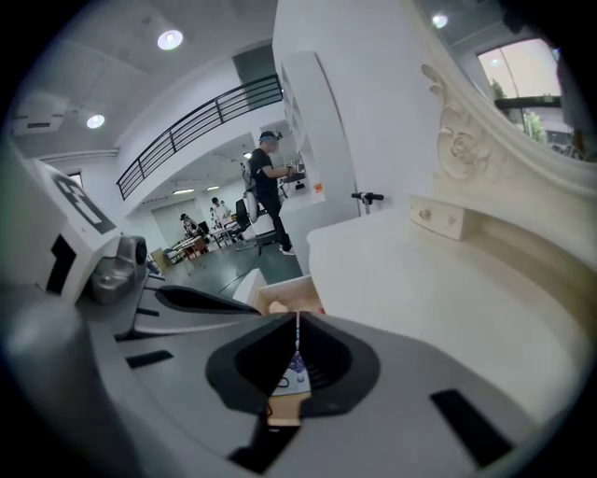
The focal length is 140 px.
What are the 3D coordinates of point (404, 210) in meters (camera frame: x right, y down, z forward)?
(0.359, -0.104, 0.421)

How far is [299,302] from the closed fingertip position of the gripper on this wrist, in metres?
0.314

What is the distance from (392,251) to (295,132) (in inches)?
60.14

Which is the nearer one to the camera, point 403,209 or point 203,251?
point 403,209

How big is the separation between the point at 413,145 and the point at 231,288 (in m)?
2.029

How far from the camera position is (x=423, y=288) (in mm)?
163

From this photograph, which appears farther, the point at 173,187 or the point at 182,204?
the point at 182,204

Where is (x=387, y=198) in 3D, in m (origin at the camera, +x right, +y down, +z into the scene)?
(0.441, -0.214, 0.636)

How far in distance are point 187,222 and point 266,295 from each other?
424.5 centimetres

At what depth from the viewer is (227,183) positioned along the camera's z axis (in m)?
3.978

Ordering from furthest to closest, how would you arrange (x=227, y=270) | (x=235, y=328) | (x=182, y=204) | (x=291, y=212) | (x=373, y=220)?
(x=182, y=204) → (x=227, y=270) → (x=291, y=212) → (x=373, y=220) → (x=235, y=328)

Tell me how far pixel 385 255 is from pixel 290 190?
229.0 centimetres

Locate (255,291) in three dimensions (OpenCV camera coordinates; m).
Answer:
(-0.126, 0.141, 0.365)

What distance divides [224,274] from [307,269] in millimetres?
1549

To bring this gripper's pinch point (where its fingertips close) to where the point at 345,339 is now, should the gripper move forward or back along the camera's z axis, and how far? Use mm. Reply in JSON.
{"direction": "back", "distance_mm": 47}

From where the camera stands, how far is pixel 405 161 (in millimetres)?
424

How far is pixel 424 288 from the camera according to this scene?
164 millimetres

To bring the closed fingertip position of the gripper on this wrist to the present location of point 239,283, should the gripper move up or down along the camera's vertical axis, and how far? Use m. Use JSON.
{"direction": "down", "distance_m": 0.505}

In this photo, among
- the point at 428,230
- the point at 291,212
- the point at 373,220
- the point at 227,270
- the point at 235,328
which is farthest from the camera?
the point at 227,270

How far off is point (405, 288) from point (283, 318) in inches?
7.55

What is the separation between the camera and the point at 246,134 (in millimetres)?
2506

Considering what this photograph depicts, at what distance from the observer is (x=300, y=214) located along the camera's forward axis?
1.023 m

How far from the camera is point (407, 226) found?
32.9 cm

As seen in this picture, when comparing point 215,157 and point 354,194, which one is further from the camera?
point 215,157

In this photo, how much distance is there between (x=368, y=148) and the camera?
634 mm

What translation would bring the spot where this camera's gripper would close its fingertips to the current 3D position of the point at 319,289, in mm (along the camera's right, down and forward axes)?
(40, 36, 138)

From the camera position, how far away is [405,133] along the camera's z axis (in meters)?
0.360
